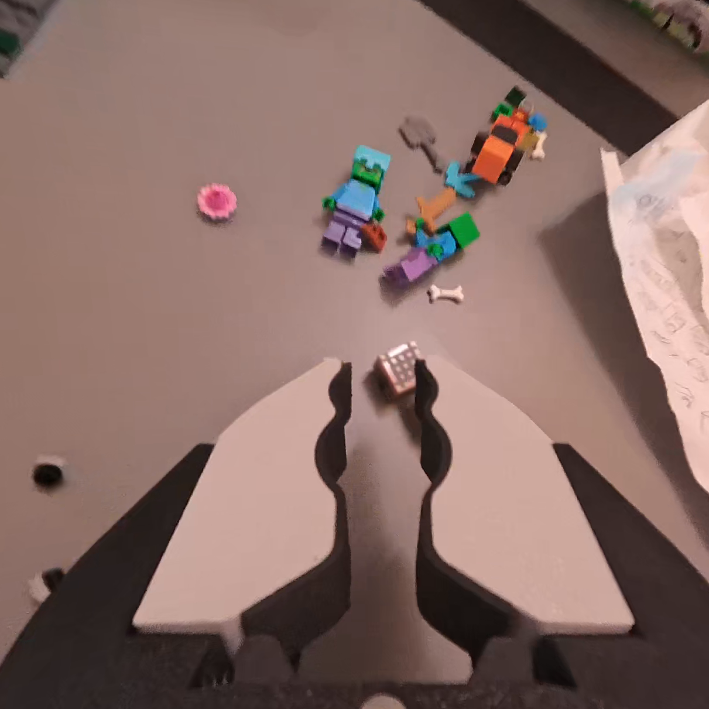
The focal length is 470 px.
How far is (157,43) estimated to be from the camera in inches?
9.05

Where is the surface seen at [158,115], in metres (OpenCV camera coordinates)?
(-0.082, -0.099, 0.217)

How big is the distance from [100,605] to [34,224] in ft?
0.571

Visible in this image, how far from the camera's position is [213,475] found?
0.087 meters

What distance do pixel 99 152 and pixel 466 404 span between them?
0.617 feet

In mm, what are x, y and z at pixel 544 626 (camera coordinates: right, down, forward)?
(25, 36, 58)

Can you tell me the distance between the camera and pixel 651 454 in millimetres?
193

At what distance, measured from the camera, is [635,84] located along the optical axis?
0.880 ft

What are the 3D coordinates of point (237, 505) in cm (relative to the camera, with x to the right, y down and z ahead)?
(-2.0, 2.6, 8.0)

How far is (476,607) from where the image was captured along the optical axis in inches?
2.48

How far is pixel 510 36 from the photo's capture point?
266 mm

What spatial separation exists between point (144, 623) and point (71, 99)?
0.733 ft

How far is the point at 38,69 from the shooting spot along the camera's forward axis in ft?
0.710

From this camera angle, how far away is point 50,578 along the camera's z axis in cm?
14.5

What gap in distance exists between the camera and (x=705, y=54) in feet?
0.915
